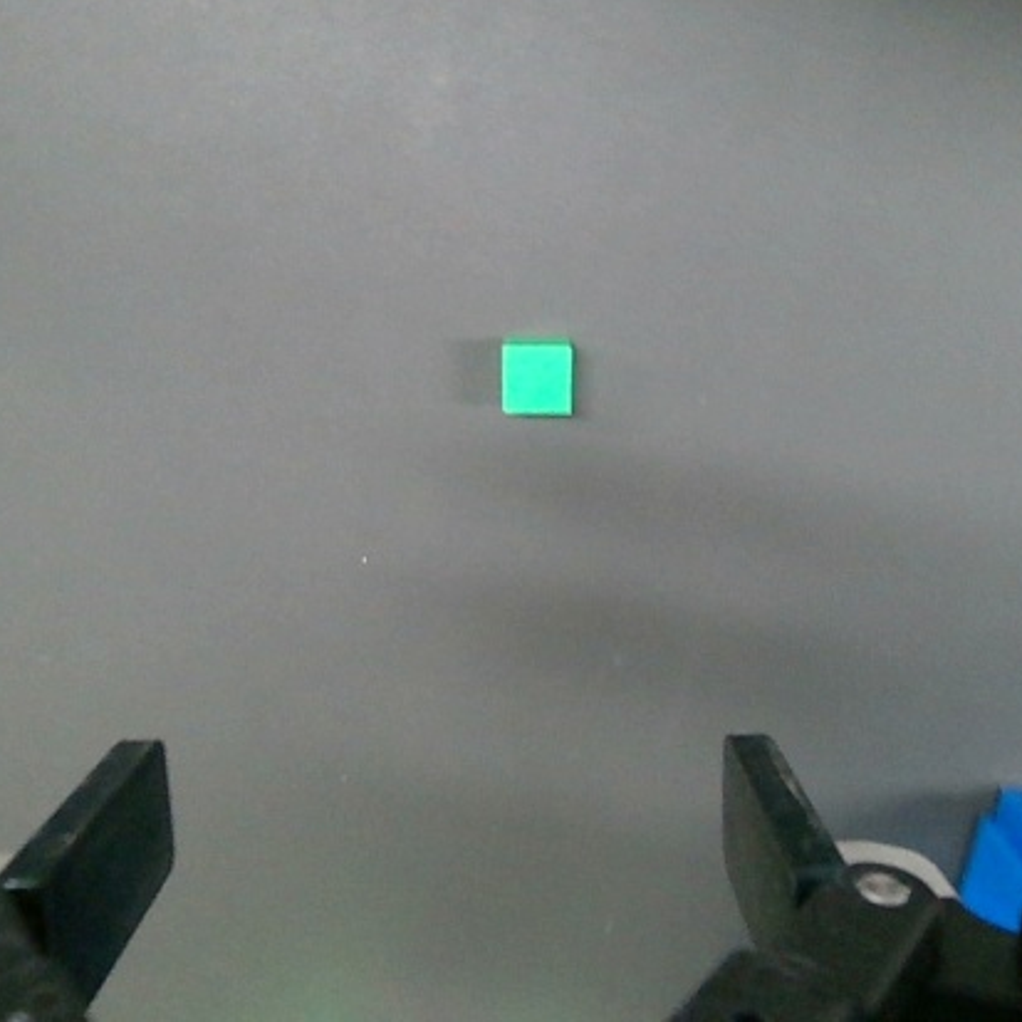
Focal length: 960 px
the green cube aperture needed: 0.038 m
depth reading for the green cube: 0.509 m
